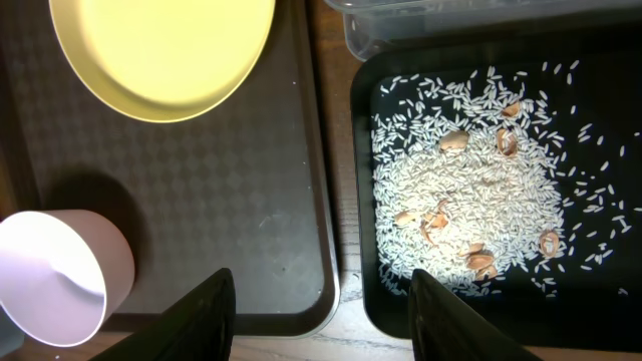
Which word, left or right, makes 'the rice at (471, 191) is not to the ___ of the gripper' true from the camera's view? Left
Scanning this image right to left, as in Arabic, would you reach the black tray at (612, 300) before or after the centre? Before
